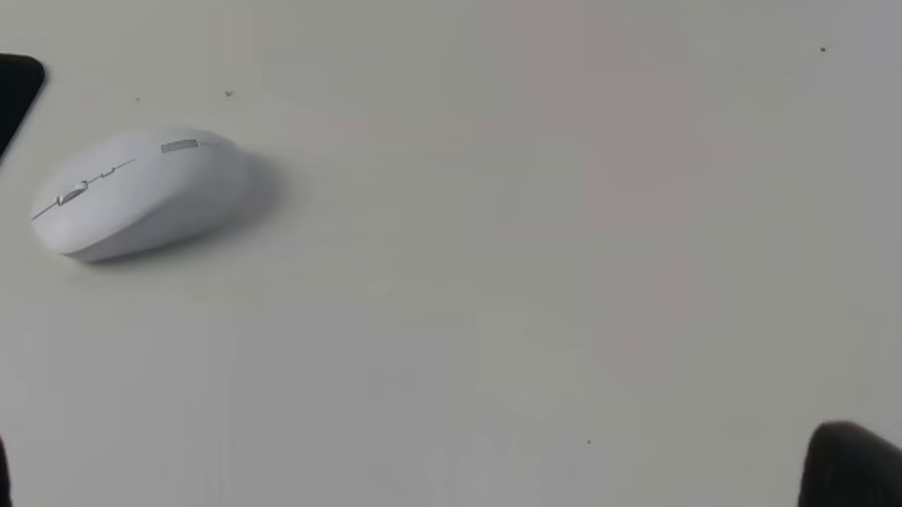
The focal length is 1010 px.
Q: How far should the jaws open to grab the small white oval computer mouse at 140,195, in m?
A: It's about 0.06 m across.
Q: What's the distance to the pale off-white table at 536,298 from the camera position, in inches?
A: That's 18 in.
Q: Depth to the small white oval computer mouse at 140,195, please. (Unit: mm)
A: It's 466 mm away.
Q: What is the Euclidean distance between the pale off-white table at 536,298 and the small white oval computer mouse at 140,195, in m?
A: Around 0.19 m, point to point.
